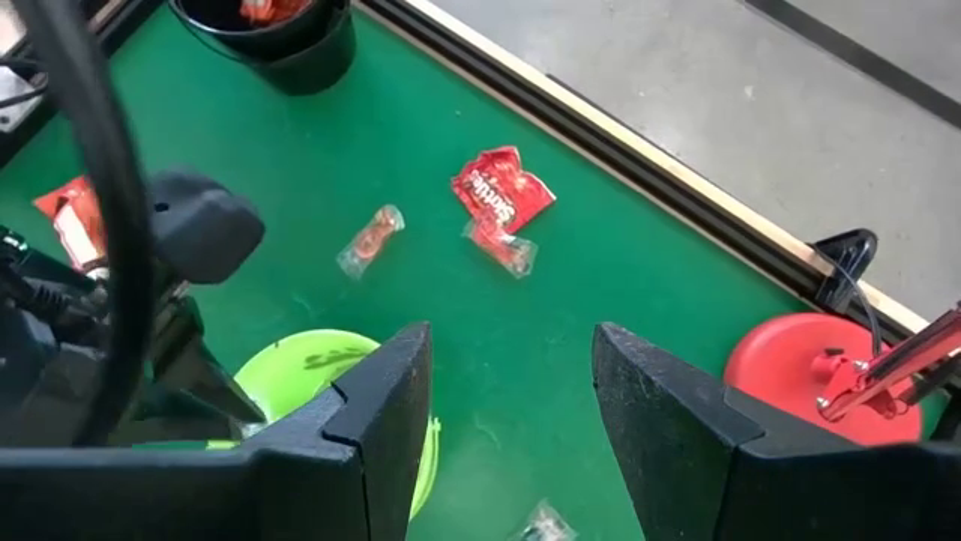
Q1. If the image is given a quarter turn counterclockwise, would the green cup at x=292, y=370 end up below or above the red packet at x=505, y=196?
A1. below

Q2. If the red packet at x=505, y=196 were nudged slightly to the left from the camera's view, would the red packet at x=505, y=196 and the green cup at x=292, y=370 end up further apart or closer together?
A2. closer together

